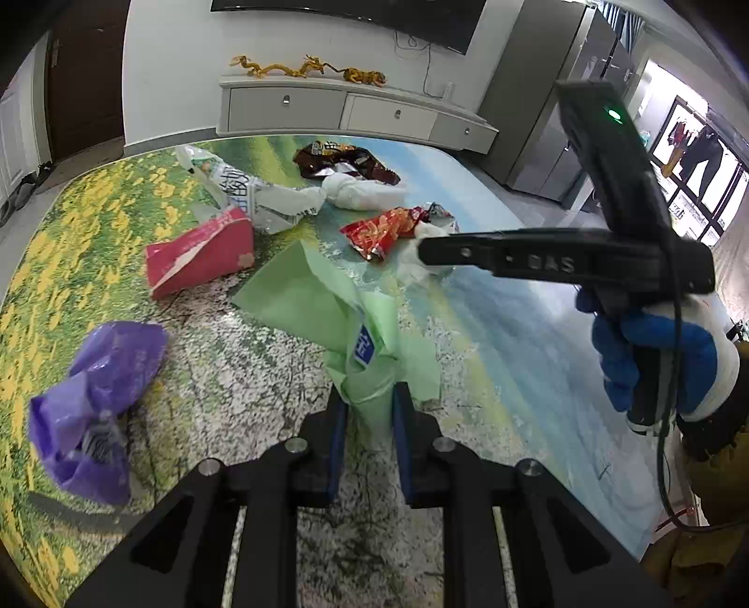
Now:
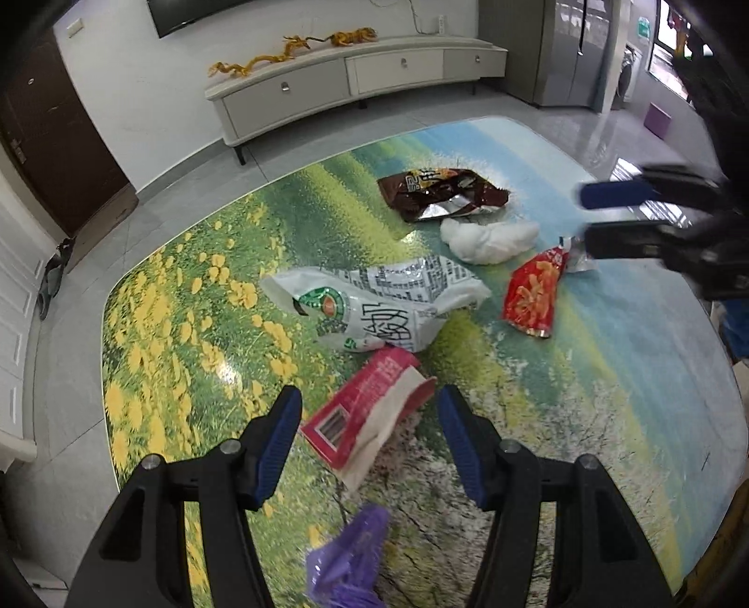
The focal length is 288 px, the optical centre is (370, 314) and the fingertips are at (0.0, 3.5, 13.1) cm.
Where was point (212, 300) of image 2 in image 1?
[143, 190]
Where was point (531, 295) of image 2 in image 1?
[376, 229]
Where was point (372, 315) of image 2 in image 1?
[228, 173]
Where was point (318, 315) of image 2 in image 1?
[201, 175]
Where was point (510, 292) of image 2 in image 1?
[357, 222]
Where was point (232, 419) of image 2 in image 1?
[108, 257]
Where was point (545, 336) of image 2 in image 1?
[377, 255]
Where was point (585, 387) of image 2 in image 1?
[417, 316]
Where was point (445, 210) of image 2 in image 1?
[334, 171]
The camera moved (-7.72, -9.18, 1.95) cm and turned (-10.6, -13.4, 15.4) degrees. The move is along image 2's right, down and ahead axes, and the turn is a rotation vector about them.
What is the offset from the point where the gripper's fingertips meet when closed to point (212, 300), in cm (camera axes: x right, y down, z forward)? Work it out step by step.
Match in image 1: (143, 190)
Lens distortion: too large to triangulate
Depth: about 20.6 cm
Right of the camera: about -12.7 cm
Down from the camera: about -1.2 cm
From the fingertips = (right, down, depth) - fingertips = (-12.7, -1.2, 20.6) - (0.0, 3.5, 13.1) = (-12.7, -4.7, 7.5) cm
Would closing now pinch that exact spot? no
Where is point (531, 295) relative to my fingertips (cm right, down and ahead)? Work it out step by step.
Match in image 1: (376, 229)
Lens distortion: noticeable, but triangulation still works here
With the camera's turn undone = (376, 229) rotated by (10.6, 13.4, -15.4) degrees = (414, 157)
Disparity in y = 157 - 295 = -138 px
Pixels from centre = 157 - 314 = -157 px
Depth = (focal length * move down - pixels from centre * move ahead) / disparity = (288 * (-9.18) - (-157) * 1.95) / (-138) = (-2643.84 - (-306.15)) / (-138) = -2337.69 / (-138) = 16.9 cm
Right of the camera: about 10.6 cm
Down from the camera: about -1.3 cm
From the fingertips = (right, down, depth) - fingertips = (10.6, -1.3, 16.9) - (0.0, 3.5, 13.1) = (10.6, -4.8, 3.8) cm
Would closing now pinch that exact spot? no
